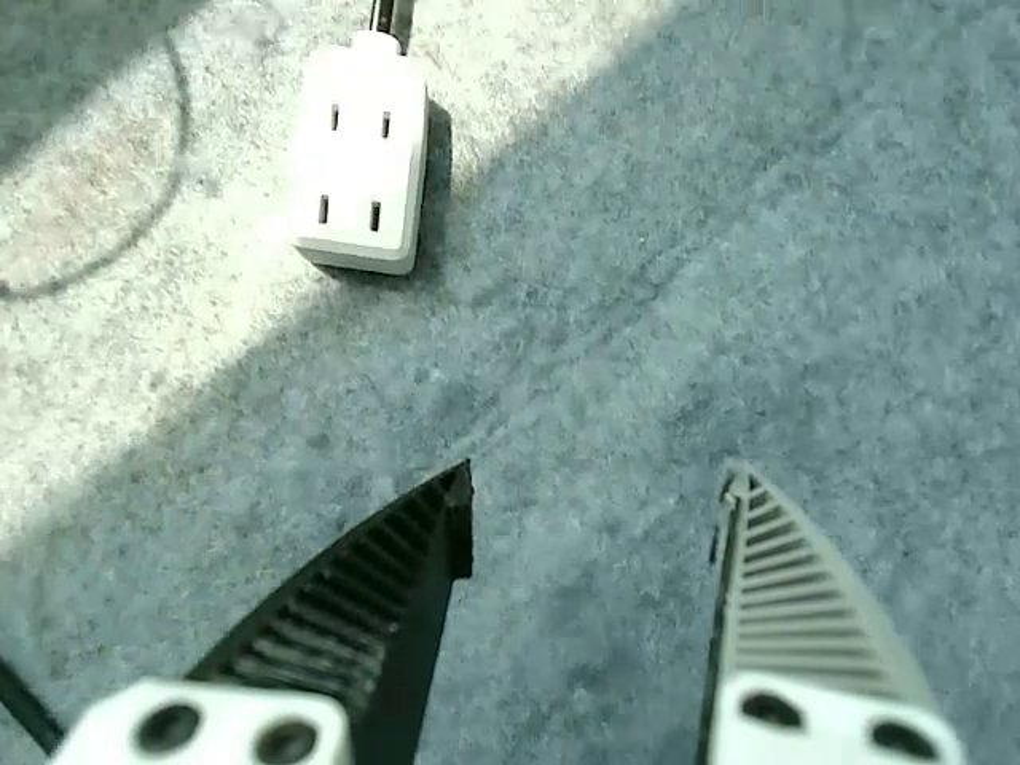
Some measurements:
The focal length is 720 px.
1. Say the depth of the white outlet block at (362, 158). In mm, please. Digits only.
170
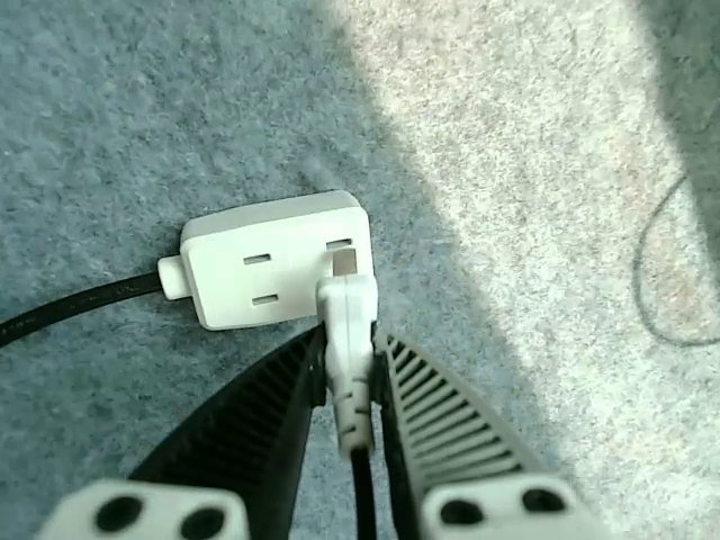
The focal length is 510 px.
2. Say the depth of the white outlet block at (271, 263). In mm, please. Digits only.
135
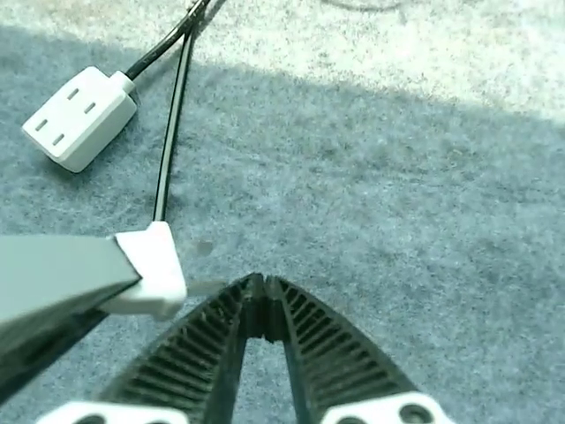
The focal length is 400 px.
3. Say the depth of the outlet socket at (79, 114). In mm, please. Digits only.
198
